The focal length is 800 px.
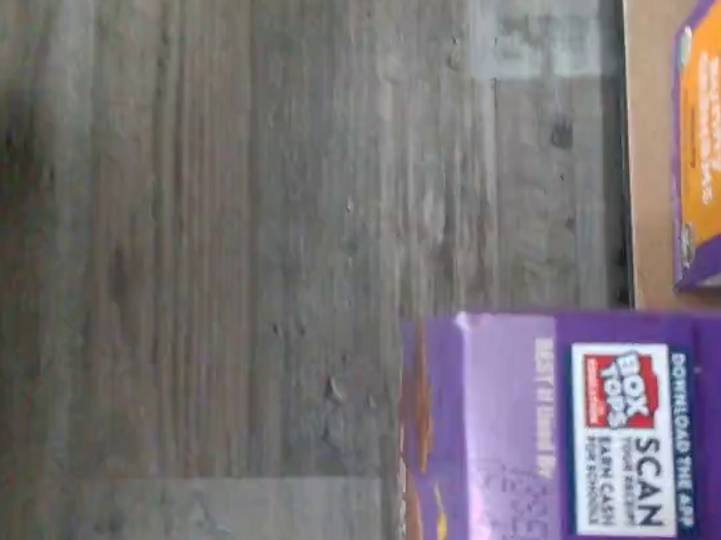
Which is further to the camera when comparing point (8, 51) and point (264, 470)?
point (8, 51)

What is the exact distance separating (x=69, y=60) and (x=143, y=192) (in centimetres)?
10.2

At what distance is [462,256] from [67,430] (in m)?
0.27

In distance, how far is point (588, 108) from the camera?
0.51m

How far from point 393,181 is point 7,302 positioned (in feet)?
0.84

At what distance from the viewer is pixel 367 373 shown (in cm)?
49.2

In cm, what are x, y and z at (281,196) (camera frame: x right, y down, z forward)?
(-5.0, -4.7, 51.3)

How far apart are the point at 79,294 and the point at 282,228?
135 millimetres

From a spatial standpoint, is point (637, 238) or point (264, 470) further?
point (264, 470)

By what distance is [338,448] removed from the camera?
0.48 meters

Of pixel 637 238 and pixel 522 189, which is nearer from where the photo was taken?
pixel 637 238

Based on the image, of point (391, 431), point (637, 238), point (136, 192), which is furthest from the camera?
point (136, 192)

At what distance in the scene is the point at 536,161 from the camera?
507 mm

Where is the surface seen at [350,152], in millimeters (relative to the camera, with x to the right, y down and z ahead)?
(-6, -75, 515)

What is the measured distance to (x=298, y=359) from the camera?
496 mm

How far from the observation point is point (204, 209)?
515mm

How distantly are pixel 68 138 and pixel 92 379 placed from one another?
0.16 metres

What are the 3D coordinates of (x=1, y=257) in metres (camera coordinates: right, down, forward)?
(-0.228, -0.008, 0.517)

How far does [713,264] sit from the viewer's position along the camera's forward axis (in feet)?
1.20

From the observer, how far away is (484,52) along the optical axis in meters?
0.52

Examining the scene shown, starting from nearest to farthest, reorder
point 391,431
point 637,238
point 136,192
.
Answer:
point 637,238 → point 391,431 → point 136,192

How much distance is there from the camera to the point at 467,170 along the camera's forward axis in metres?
0.51

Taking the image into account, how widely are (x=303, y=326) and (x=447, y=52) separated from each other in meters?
0.20
